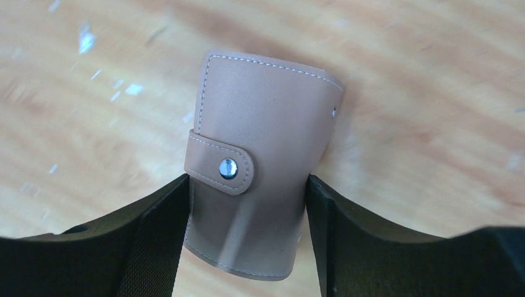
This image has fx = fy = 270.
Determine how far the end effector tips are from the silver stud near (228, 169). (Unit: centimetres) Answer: It's 2.7 centimetres.
